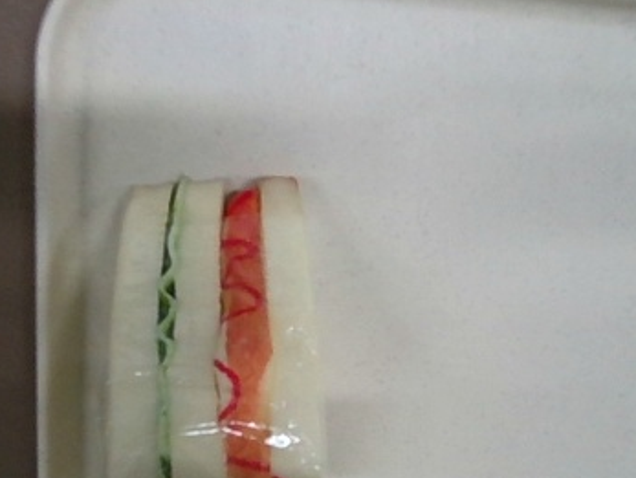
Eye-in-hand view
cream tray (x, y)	<567, 277>
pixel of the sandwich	<213, 422>
